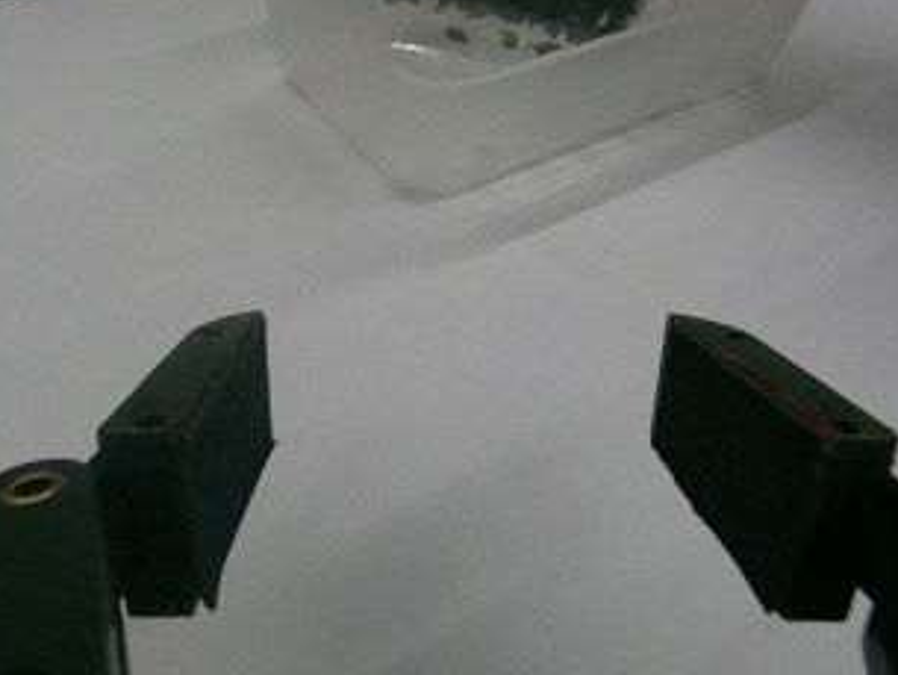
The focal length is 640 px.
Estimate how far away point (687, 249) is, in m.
0.226
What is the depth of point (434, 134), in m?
0.216
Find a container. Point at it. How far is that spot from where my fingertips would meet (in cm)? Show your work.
Where the fingertips would meet: at (461, 358), depth ≈ 11.2 cm
Container: at (605, 39), depth ≈ 22.7 cm
Forward = object depth - fingertip depth = 22.7 - 11.2 = 11.5 cm
Right of the fingertips ≈ 6.2 cm
Down from the fingertips ≈ -10.7 cm
Straight-line distance = √(forward² + right² + down²) = √(11.5² + 6.2² + (-10.7)²) = 16.9 cm
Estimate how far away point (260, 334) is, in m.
0.095
